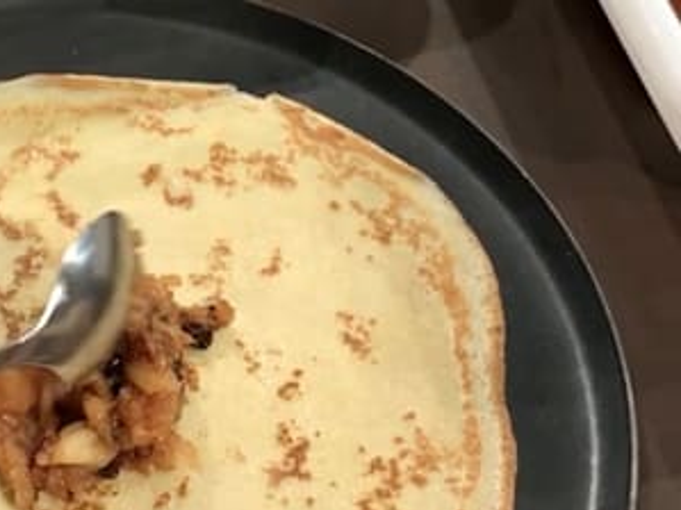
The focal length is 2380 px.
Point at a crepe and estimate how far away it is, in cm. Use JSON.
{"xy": [272, 424], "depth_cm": 80.7}
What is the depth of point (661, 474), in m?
0.831
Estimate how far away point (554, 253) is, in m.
0.842
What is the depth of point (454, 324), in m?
0.830
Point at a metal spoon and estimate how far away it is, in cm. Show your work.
Pixel: (78, 306)
Edge pixels: (39, 365), (128, 226)
Size in the image = √((128 - 39)² + (365 - 226)²) = 165 px
Actual size ≈ 5.4 cm
Distance from the camera = focal length · actual size / size in the image = 2380 · 5.4 / 165 = 77.9 cm
